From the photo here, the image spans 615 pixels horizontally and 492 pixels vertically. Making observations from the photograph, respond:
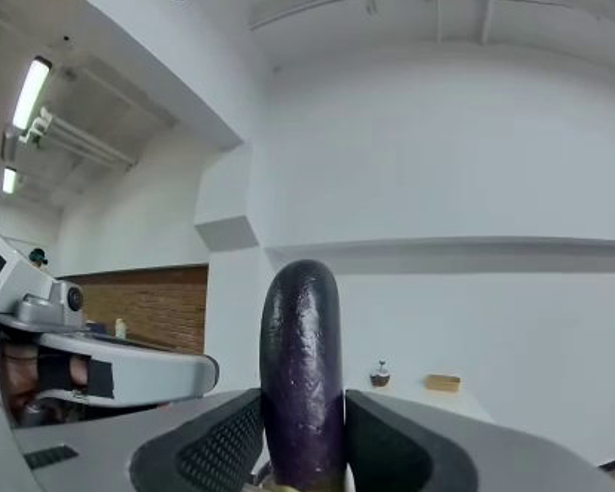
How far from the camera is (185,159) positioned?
2.124m

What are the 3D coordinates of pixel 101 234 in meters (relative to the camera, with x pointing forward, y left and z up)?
(2.605, 3.002, 0.271)

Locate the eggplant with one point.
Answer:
(301, 350)

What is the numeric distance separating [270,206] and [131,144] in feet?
9.800

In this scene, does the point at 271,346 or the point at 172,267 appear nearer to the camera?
the point at 271,346

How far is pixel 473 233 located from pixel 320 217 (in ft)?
2.672

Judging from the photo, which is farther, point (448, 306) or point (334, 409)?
point (448, 306)

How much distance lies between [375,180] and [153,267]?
80.60 inches

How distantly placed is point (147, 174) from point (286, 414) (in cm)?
319.4

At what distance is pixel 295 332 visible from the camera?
10.1 centimetres

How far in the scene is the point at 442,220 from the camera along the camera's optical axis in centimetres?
105.2

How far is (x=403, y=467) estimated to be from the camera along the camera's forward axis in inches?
1.96

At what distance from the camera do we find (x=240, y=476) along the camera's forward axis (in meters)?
0.066

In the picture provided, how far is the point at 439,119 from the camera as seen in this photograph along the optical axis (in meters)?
1.203

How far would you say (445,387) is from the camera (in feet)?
2.767

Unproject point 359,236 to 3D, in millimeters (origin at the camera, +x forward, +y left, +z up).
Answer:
(1183, -276, 54)

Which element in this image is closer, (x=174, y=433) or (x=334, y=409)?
(x=174, y=433)

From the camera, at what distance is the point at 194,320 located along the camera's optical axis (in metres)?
1.713
